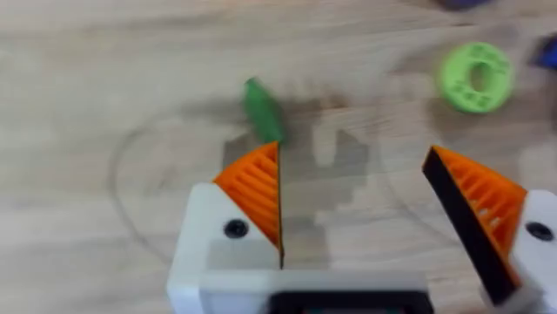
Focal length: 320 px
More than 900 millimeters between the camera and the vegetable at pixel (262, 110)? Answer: No.
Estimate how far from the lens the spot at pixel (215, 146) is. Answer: 412 millimeters.
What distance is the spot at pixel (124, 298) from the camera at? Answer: 397 millimeters.
